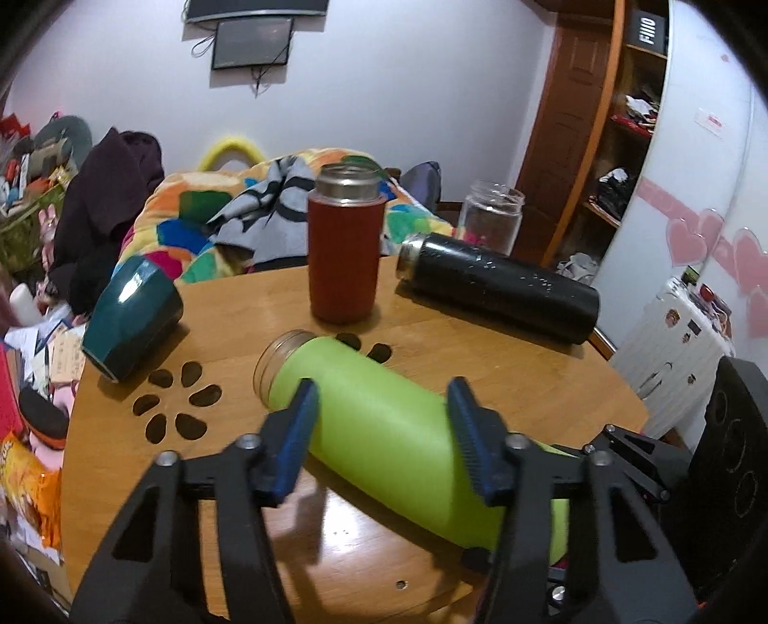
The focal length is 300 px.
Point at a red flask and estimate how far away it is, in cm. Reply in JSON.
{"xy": [343, 259], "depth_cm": 21.6}
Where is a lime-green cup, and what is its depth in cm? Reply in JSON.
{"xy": [384, 432], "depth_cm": 11.6}
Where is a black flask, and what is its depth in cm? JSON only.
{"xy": [499, 293], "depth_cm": 25.7}
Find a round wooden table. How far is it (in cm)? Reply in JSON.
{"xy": [504, 375], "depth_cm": 23.0}
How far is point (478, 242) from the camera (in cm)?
30.3
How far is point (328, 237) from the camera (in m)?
0.20
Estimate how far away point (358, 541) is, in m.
0.12
